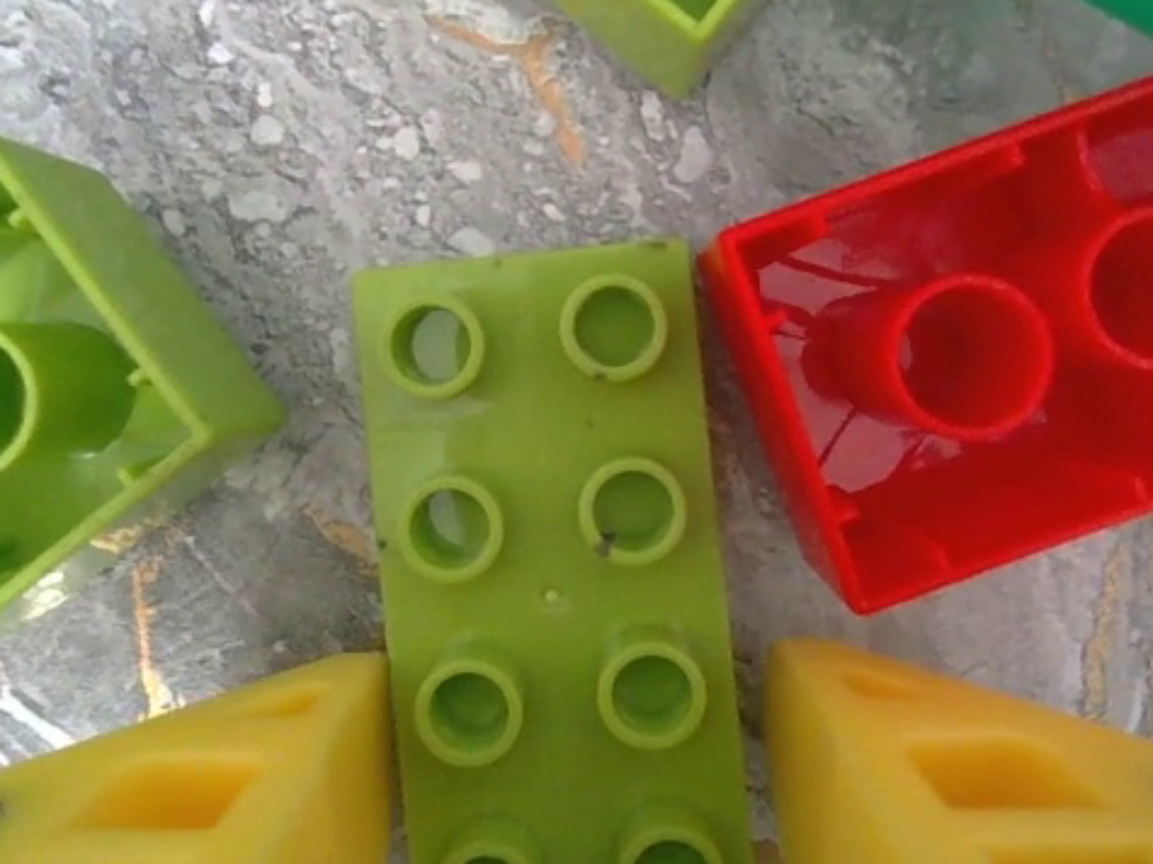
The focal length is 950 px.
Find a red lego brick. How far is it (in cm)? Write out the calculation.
Pixel: (1010, 343)
Edge pixels: (1015, 126), (1151, 508)
Size in the image = √((1151 - 1015)² + (508 - 126)²) = 405 px
Real size ≈ 3.1 cm
Distance = focal length × real size / size in the image = 950 × 3.1 / 405 = 7.3 cm
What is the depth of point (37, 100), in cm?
9.9
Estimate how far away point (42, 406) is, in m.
0.08
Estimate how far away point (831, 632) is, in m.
0.10
